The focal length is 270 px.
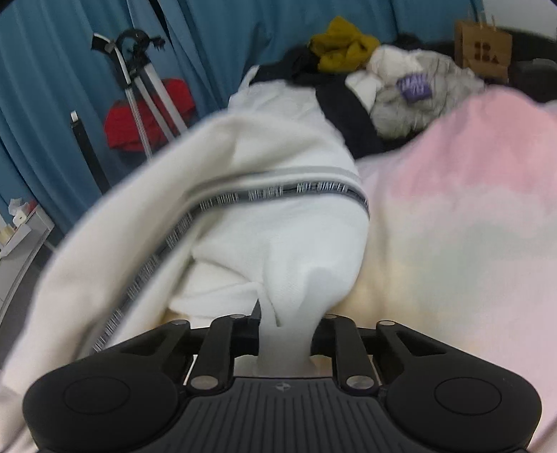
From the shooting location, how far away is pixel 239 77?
3.431 ft

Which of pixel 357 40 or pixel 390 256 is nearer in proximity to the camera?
pixel 390 256

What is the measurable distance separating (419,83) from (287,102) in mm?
425

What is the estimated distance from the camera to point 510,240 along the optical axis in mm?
147

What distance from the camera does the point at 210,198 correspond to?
21.0cm

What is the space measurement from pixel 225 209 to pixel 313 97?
0.683 m

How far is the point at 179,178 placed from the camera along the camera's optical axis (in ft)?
0.623

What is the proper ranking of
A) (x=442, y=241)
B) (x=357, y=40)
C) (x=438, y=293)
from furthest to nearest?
(x=357, y=40), (x=442, y=241), (x=438, y=293)

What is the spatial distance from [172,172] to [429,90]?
816mm

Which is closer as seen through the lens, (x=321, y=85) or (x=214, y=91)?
(x=321, y=85)

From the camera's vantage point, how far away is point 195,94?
105.2cm

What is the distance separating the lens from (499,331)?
0.375 feet

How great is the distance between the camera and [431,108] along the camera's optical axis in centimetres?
65.8

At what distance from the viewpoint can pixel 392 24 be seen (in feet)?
3.214

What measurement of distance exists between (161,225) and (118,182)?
1.258m

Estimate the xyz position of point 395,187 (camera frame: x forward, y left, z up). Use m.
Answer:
(0.235, -0.112, 0.038)

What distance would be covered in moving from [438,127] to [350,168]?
0.645ft

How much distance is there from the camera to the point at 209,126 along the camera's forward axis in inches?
7.48

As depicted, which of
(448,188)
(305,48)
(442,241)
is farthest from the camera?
(305,48)

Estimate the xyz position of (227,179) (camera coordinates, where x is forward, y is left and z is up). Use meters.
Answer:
(0.206, 0.040, 0.037)

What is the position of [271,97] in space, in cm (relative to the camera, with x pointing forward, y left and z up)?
(81.5, 2.5, 43.1)

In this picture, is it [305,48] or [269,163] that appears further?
[305,48]

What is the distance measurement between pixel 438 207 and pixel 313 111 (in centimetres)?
60.8
